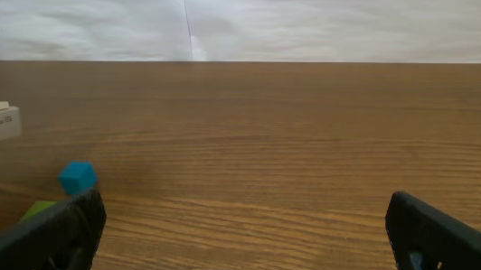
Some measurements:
1. What is the depth gap between the gripper fingertips and the blue cube near <77, 177>, along the approach direction only?
1) 29 centimetres
2) 47 centimetres
3) 18 centimetres
4) 11 centimetres
3
